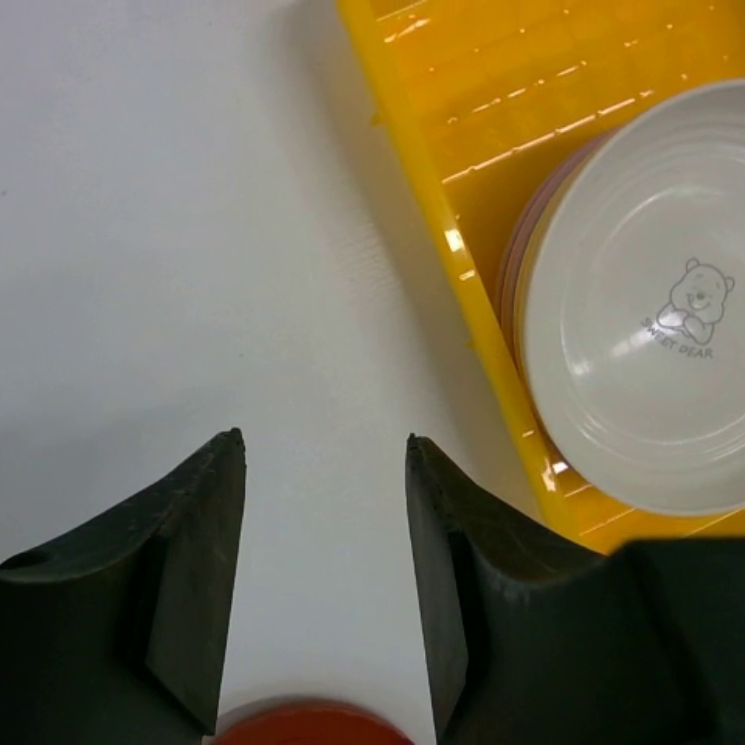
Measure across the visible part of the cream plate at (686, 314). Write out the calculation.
Actual size: about 18.8 cm
Edges: (685, 93), (685, 514)
Size in pixels = 514 - 93 = 421 px
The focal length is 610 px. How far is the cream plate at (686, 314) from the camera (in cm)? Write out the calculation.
Distance from the camera = focal length * actual size / size in pixels = 610 * 18.8 / 421 = 27.2 cm
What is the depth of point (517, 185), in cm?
32.6
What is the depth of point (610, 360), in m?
0.289
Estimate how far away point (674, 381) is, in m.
0.296
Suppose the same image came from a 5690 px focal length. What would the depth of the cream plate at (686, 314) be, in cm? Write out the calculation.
Distance from the camera = focal length * actual size / size in pixels = 5690 * 18.8 / 421 = 254.1 cm
